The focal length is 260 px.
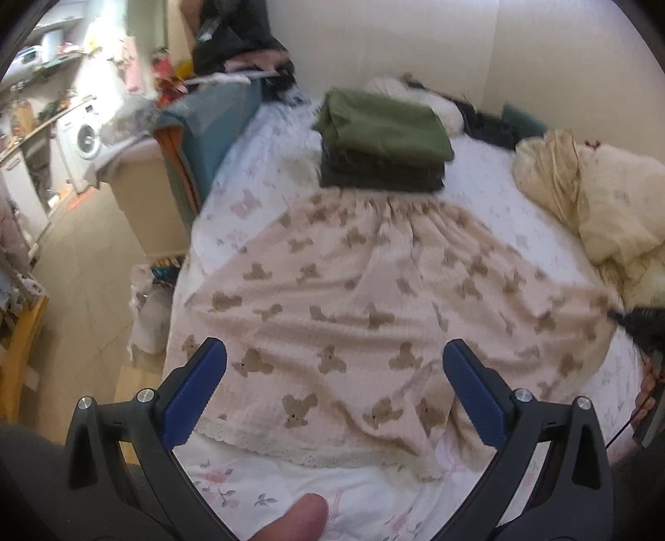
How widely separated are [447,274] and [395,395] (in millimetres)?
204

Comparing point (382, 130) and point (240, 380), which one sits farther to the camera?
point (382, 130)

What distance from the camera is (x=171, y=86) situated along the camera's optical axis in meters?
0.49

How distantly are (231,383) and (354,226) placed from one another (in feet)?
0.99

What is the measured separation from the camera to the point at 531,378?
0.25 metres

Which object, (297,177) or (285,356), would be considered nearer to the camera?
(285,356)

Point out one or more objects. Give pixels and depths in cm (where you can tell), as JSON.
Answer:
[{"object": "teal box", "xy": [208, 125], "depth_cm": 38.1}, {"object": "floral sheet", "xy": [290, 495]}, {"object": "cream duvet", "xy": [603, 207]}]

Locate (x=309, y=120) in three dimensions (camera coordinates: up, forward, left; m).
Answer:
(0.550, 0.843, 0.094)

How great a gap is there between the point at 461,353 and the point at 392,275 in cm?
26.8

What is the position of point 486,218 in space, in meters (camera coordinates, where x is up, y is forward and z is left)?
(0.112, 0.497, -0.344)

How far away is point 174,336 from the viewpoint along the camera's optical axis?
25.9 centimetres

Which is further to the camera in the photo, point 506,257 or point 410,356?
point 506,257

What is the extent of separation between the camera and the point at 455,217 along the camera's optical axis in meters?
0.48

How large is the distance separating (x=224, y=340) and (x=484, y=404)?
275 mm

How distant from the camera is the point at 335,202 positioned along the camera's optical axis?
465 mm

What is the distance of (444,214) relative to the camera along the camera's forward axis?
18.93 inches

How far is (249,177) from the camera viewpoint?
49.0 cm

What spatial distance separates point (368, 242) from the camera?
39.9 cm
